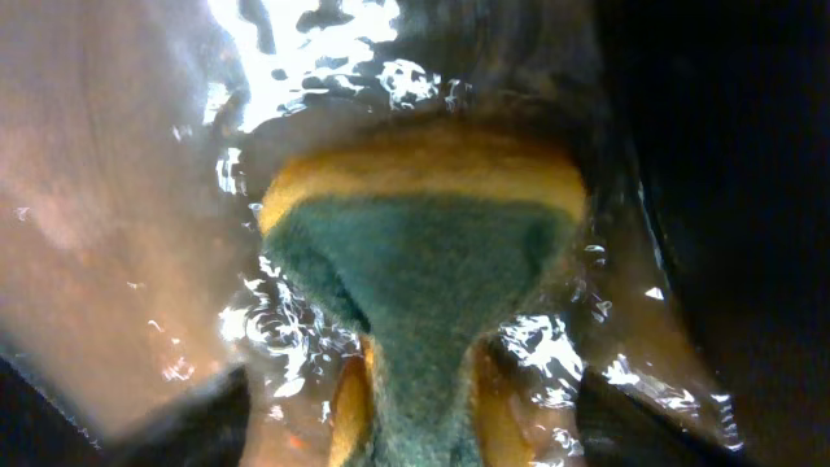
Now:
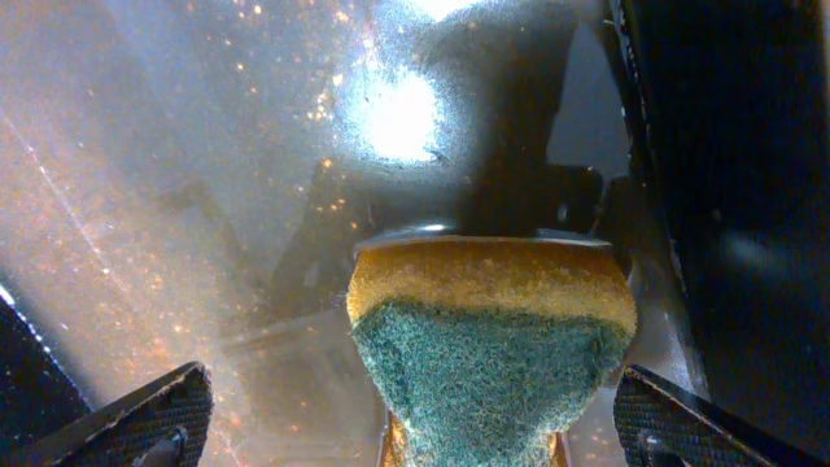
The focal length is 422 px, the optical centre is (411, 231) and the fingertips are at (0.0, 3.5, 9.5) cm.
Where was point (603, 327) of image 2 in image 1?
[546, 211]
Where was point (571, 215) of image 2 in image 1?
[519, 99]
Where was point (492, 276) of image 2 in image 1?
[419, 164]
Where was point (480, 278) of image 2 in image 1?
[410, 168]
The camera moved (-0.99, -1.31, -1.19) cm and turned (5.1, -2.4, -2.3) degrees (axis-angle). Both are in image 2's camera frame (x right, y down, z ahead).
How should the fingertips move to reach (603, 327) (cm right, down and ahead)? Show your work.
Match in image 1: (546, 211)
Lens distortion: small
With the camera's turn undone = (546, 211) rotated by (-5.1, 2.4, 2.3) degrees = (566, 254)
Shift in y = 254 - 327 = -73 px
Pixels from centre = 254 - 231 = 23 px
Depth = (focal length × move down - pixels from centre × move ahead) / shift = (422 × (-1.31) - 23 × (-1.19)) / (-73) = (-552.82 - (-27.37)) / (-73) = -525.45 / (-73) = 7.2 cm
Right of the camera = (x - centre x) × depth / focal length = (603 - 411) × 7.2 / 422 = 3.3 cm
Down from the camera = (y - centre y) × depth / focal length = (327 - 231) × 7.2 / 422 = 1.6 cm
Offset = (right, down, depth) - fingertips = (3.3, 1.6, 7.2) - (0.0, 3.5, 9.5) = (3.3, -1.9, -2.3) cm
Between the fingers? no
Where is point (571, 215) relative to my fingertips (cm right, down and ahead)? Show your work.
Match in image 1: (519, 99)
Lens distortion: small
With the camera's turn undone = (519, 99) rotated by (-5.1, 2.4, 2.3) degrees = (540, 143)
Shift in y = 143 - 215 = -72 px
Pixels from centre = 143 - 231 = -88 px
Depth = (focal length × move down - pixels from centre × move ahead) / shift = (422 × (-1.31) - (-88) × (-1.19)) / (-72) = (-552.82 - 104.72) / (-72) = -657.54 / (-72) = 9.1 cm
Right of the camera = (x - centre x) × depth / focal length = (571 - 411) × 9.1 / 422 = 3.5 cm
Down from the camera = (y - centre y) × depth / focal length = (215 - 231) × 9.1 / 422 = -0.3 cm
Offset = (right, down, depth) - fingertips = (3.5, -0.3, 9.1) - (0.0, 3.5, 9.5) = (3.5, -3.8, -0.4) cm
Between the fingers? no
